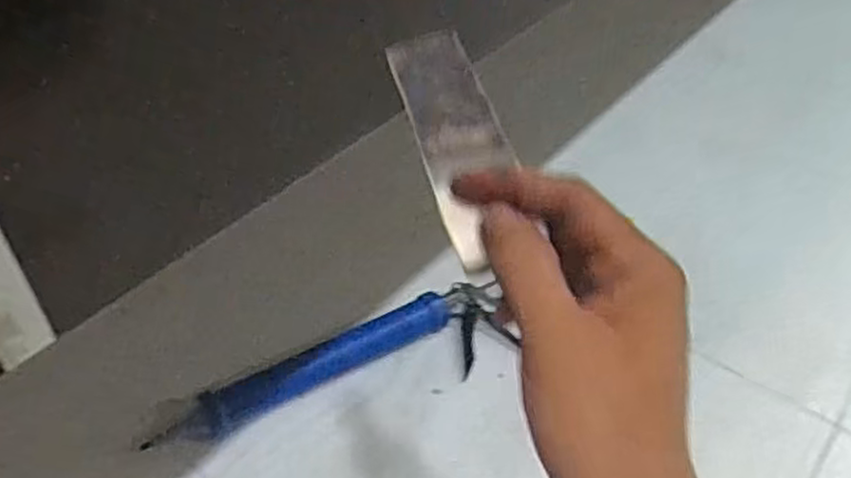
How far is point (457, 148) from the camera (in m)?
0.297
